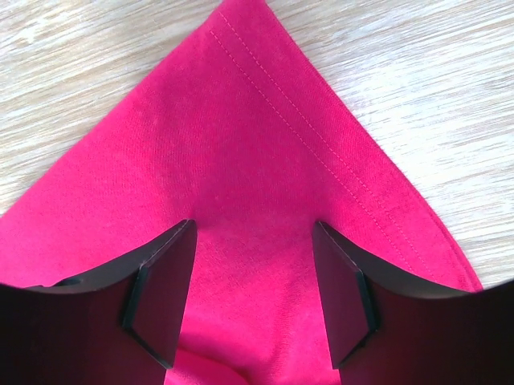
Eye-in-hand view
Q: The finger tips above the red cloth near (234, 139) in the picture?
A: no
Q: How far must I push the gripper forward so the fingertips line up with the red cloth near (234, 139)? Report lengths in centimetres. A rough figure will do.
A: 2 centimetres
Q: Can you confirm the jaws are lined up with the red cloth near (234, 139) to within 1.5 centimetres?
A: no
